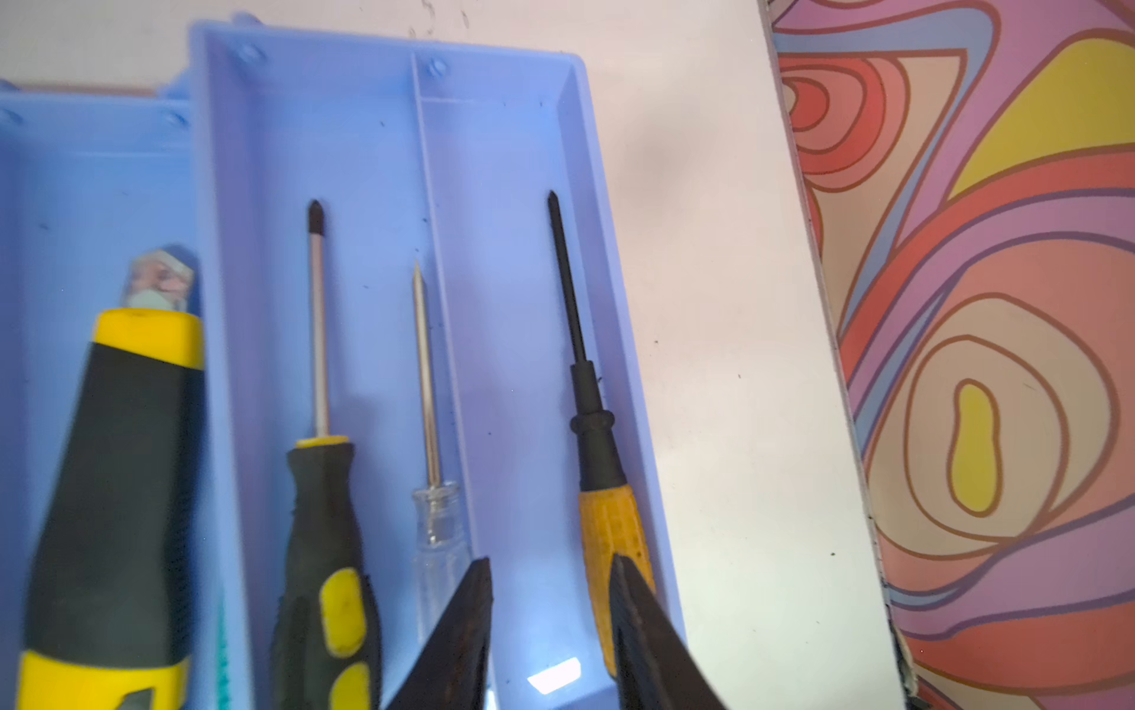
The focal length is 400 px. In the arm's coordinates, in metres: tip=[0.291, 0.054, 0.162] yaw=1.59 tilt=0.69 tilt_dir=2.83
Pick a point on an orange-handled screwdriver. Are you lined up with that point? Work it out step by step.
Orange-handled screwdriver: at (605, 491)
Going straight down, the gripper lands at: (507, 533)
Error right in the image ≈ 0.030 m
Error up in the image ≈ 0.013 m
Image right, in the arm's axes = (cos(yaw), sin(yaw)) = (cos(1.59), sin(1.59)) = (-0.019, 1.000)
Image up, in the arm's axes = (-sin(yaw), cos(yaw)) = (-1.000, -0.019)
Move = error right × image right + error up × image up = 0.030 × (-0.019, 1.000) + 0.013 × (-1.000, -0.019) = (-0.014, 0.030) m
Target = tip + move = (0.291, 0.054) + (-0.014, 0.030) = (0.277, 0.084) m
Distance to move = √((-0.014)² + 0.030²) = 0.033 m
Lined up (within 0.02 m)? 0.033 ≥ 0.02, so no
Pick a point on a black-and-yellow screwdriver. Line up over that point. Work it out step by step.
Black-and-yellow screwdriver: at (323, 522)
Going straight down, the gripper lands at: (507, 533)
Error right in the image ≈ -0.054 m
Error up in the image ≈ 0.010 m
Image right, in the arm's axes = (cos(yaw), sin(yaw)) = (cos(1.59), sin(1.59)) = (-0.019, 1.000)
Image up, in the arm's axes = (-sin(yaw), cos(yaw)) = (-1.000, -0.019)
Move = error right × image right + error up × image up = -0.054 × (-0.019, 1.000) + 0.010 × (-1.000, -0.019) = (-0.009, -0.054) m
Target = tip + move = (0.291, 0.054) + (-0.009, -0.054) = (0.282, 0.000) m
Distance to move = √((-0.009)² + (-0.054)²) = 0.055 m
Lined up before the move (within 0.02 m)? 0.055 ≥ 0.02, so no
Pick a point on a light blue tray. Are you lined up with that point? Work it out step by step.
Light blue tray: at (606, 247)
Going straight down, the gripper lands at: (507, 533)
Error right in the image ≈ 0.032 m
Error up in the image ≈ 0.093 m
Image right, in the arm's axes = (cos(yaw), sin(yaw)) = (cos(1.59), sin(1.59)) = (-0.019, 1.000)
Image up, in the arm's axes = (-sin(yaw), cos(yaw)) = (-1.000, -0.019)
Move = error right × image right + error up × image up = 0.032 × (-0.019, 1.000) + 0.093 × (-1.000, -0.019) = (-0.094, 0.030) m
Target = tip + move = (0.291, 0.054) + (-0.094, 0.030) = (0.197, 0.084) m
Distance to move = √((-0.094)² + 0.030²) = 0.099 m
Lined up (within 0.02 m)? 0.099 ≥ 0.02, so no
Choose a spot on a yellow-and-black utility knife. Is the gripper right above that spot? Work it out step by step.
Yellow-and-black utility knife: at (117, 491)
Going straight down, the gripper lands at: (507, 533)
Error right in the image ≈ -0.124 m
Error up in the image ≈ 0.015 m
Image right, in the arm's axes = (cos(yaw), sin(yaw)) = (cos(1.59), sin(1.59)) = (-0.019, 1.000)
Image up, in the arm's axes = (-sin(yaw), cos(yaw)) = (-1.000, -0.019)
Move = error right × image right + error up × image up = -0.124 × (-0.019, 1.000) + 0.015 × (-1.000, -0.019) = (-0.013, -0.124) m
Target = tip + move = (0.291, 0.054) + (-0.013, -0.124) = (0.278, -0.070) m
Distance to move = √((-0.013)² + (-0.124)²) = 0.125 m
Lined up (within 0.02 m)? 0.125 ≥ 0.02, so no
